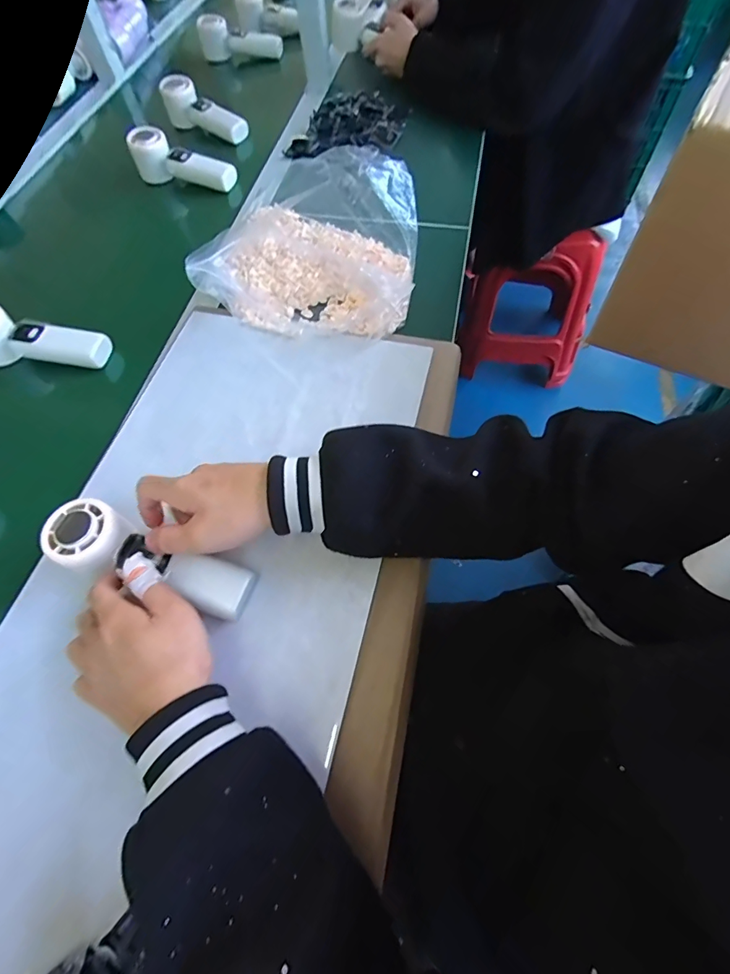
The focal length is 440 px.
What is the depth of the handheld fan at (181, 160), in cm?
67.7
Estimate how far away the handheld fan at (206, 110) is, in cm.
75.7
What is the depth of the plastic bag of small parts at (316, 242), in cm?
54.2
